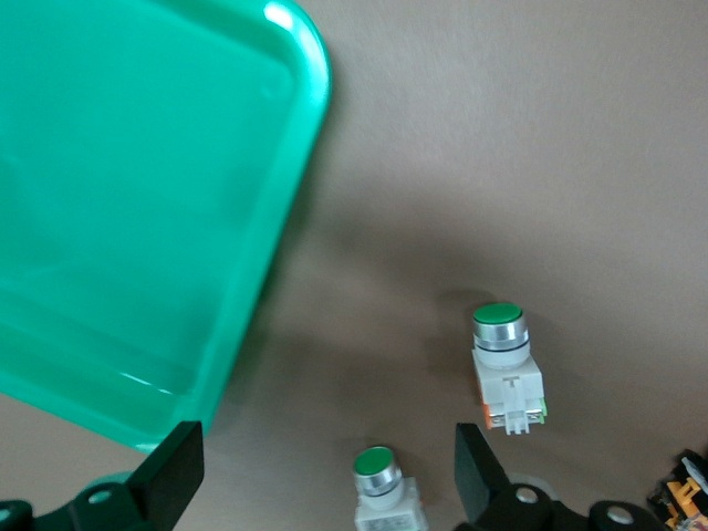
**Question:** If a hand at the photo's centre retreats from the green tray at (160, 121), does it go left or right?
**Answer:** right

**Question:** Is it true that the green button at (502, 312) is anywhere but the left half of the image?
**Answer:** yes

